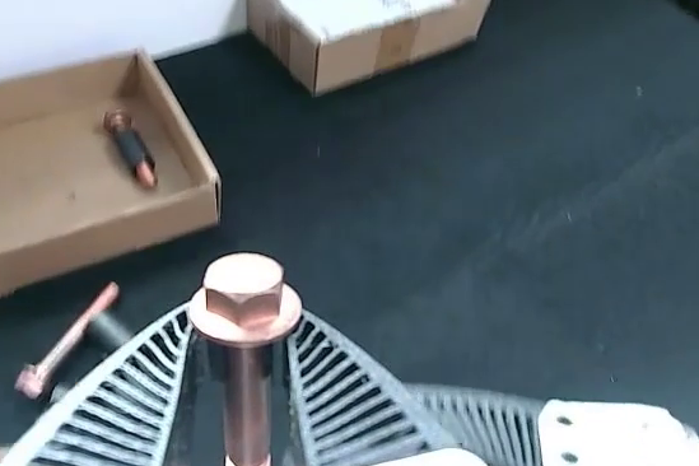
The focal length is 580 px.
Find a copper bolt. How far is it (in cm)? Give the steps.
Location: (32, 383)
Edge pixels: (23, 392), (108, 284)
Size in pixels = √((108 − 23)² + (392 − 284)²) = 137 px
Physical size ≈ 7.7 cm
Depth = focal length × physical size ÷ size in pixels = 580 × 7.7 ÷ 137 = 32.6 cm
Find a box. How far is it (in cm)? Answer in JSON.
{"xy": [37, 200], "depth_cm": 37.7}
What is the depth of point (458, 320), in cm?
36.1
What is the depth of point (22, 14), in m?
0.422
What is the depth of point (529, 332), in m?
0.359
